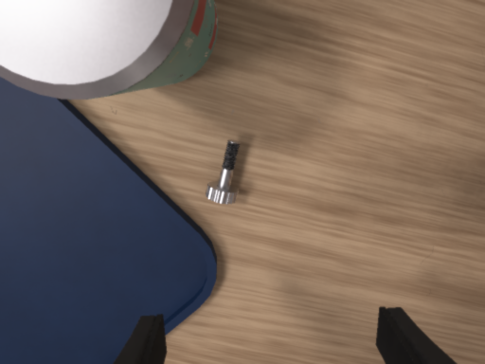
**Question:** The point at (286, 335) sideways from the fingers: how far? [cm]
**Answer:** Right: 2.3 centimetres

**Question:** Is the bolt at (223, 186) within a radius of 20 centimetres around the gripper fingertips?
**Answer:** Yep

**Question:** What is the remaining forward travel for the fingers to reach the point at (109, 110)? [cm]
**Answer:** 10.4 centimetres

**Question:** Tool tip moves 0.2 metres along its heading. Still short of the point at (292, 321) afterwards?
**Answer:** Nope

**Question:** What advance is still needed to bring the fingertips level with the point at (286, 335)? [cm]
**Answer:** 10.6 centimetres

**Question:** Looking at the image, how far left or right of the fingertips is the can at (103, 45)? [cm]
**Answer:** Left: 4.5 centimetres

